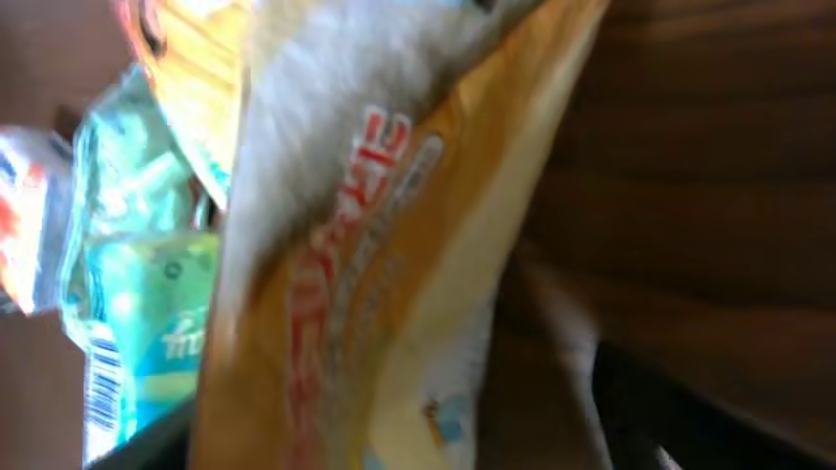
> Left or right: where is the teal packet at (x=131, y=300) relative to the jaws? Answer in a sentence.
It's left for the teal packet at (x=131, y=300).
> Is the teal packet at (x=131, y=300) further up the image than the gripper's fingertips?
Yes.
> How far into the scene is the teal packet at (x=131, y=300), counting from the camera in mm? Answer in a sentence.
It's 111 mm away.
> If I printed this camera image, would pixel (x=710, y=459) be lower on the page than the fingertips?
Yes.
